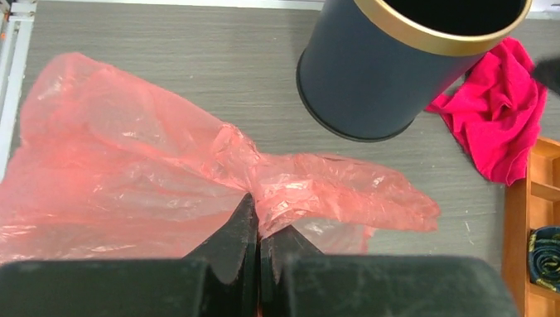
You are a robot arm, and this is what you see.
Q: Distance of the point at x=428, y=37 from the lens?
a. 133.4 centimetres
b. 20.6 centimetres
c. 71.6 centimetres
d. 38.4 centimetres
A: d
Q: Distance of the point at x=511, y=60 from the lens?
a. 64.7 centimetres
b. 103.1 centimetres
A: a
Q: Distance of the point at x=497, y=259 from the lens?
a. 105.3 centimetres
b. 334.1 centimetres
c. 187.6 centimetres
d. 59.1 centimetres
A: d
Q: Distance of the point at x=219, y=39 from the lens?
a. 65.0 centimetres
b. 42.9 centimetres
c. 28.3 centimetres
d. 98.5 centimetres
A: a
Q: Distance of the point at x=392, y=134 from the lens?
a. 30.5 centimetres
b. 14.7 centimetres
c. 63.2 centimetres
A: c
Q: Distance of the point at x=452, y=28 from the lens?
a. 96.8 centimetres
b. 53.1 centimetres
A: b
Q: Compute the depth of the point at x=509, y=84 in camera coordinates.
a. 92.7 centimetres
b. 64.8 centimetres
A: b
